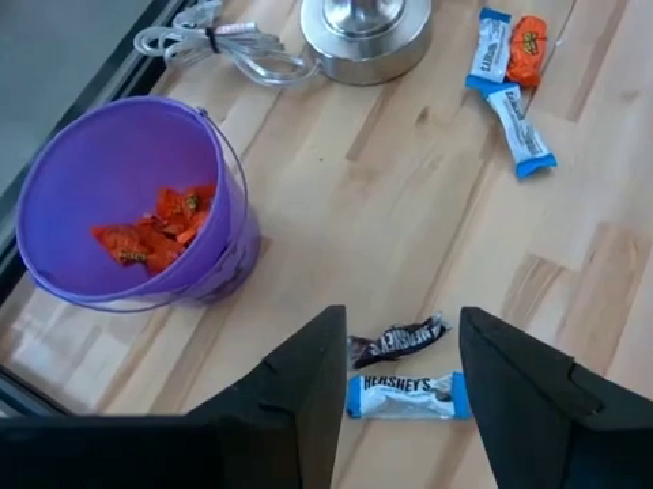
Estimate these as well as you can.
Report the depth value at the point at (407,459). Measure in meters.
It's roughly 0.314 meters from the lens.

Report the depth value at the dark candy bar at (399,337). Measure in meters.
It's roughly 0.326 meters from the lens.

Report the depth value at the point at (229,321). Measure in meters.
It's roughly 0.378 meters from the lens.

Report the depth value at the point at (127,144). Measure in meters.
It's roughly 0.352 meters from the lens.

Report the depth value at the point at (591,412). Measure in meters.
It's roughly 0.056 meters from the lens.

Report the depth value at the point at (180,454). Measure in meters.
It's roughly 0.037 meters from the lens.

